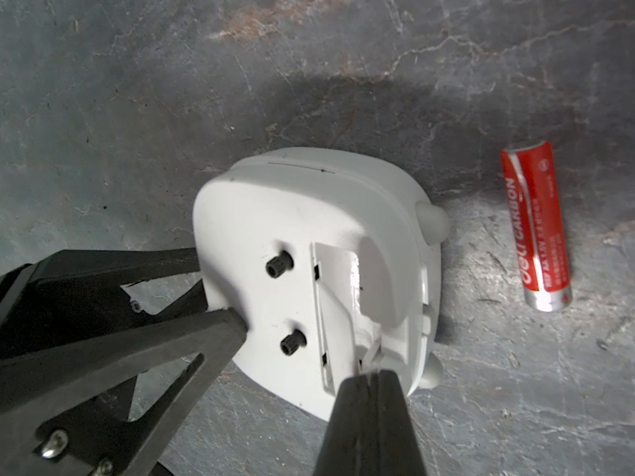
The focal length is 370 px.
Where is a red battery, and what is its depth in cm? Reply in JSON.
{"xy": [528, 162], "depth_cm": 10.2}
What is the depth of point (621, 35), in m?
0.09
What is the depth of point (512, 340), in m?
0.14
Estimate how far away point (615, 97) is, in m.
0.10
